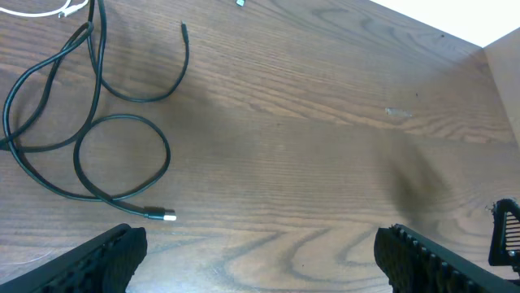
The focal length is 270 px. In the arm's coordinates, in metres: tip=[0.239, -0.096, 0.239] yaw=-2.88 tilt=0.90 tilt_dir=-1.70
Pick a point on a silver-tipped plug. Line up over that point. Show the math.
Silver-tipped plug: pixel (162, 215)
Where the gripper would land: (167, 242)
Gap right in the picture: about -0.009 m
Gap up in the picture: about 0.030 m
Picture right, in the arm's axes = (cos(yaw), sin(yaw)) = (cos(-2.88), sin(-2.88)) = (-0.966, -0.259)
Picture up, in the arm's axes = (-sin(yaw), cos(yaw)) = (0.259, -0.966)
Move = gap right * picture right + gap up * picture up = -0.009 * (-0.966, -0.259) + 0.030 * (0.259, -0.966) = (0.016, -0.027) m
Target = tip + move = (0.239, -0.096) + (0.016, -0.027) = (0.255, -0.123) m
Distance to move = sqrt(0.016^2 + (-0.027)^2) = 0.031 m
Lined up before moving (within 0.02 m)? 0.031 >= 0.02, so no
